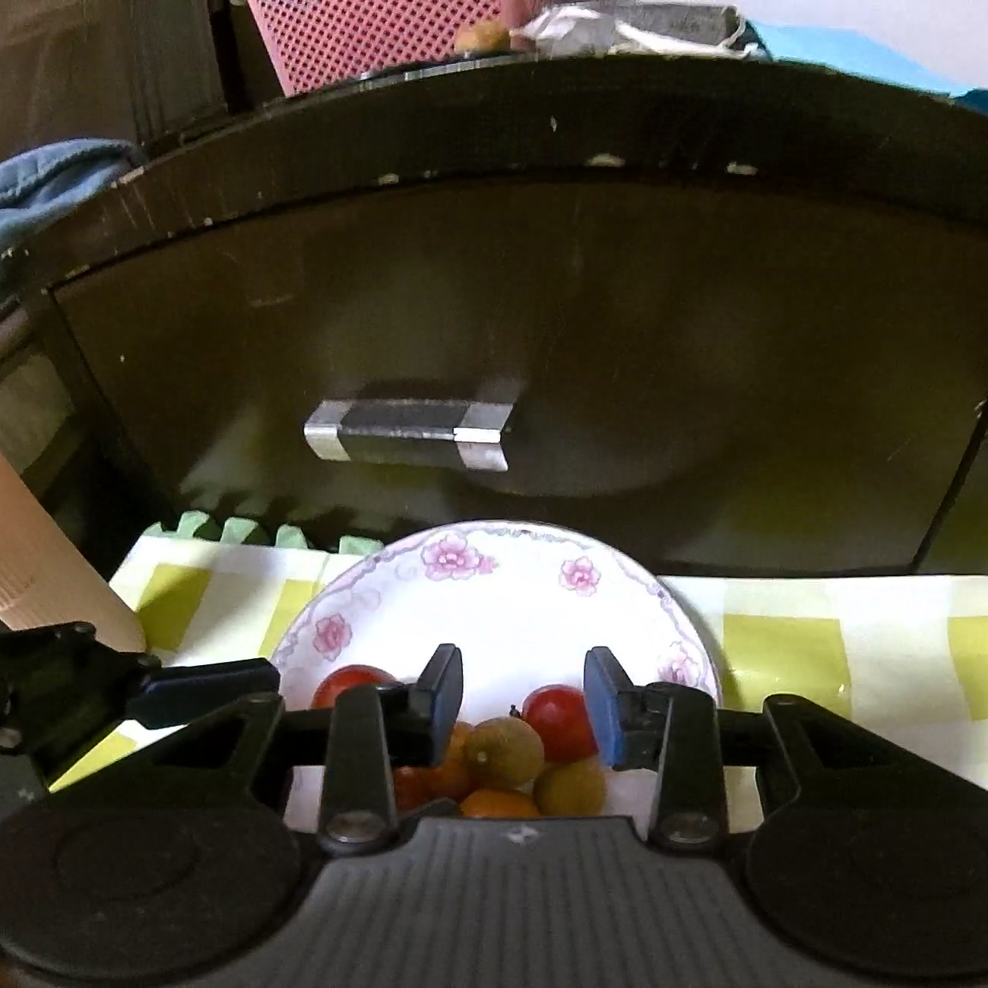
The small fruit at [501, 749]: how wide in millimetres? 26mm.
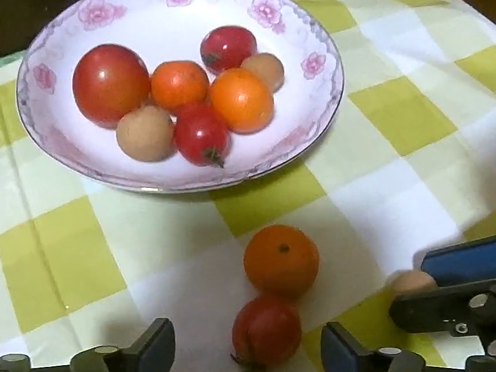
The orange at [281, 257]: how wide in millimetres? 33mm.
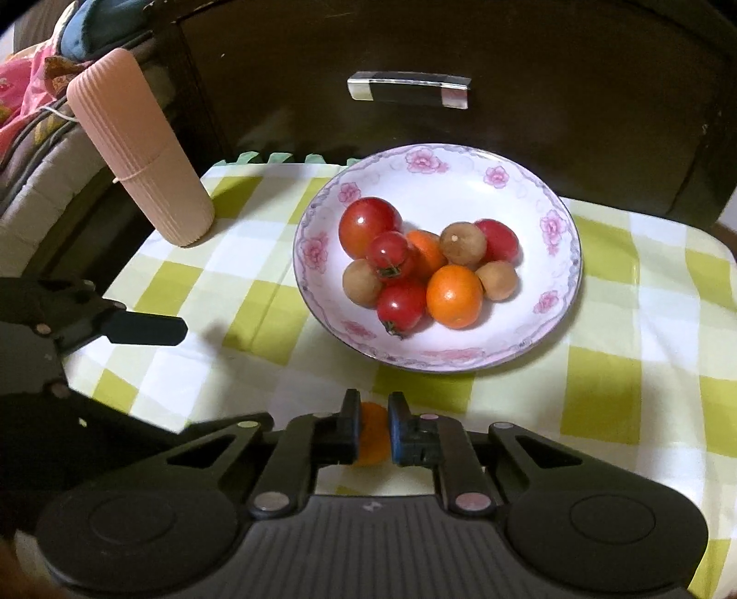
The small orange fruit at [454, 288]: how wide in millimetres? 32mm.
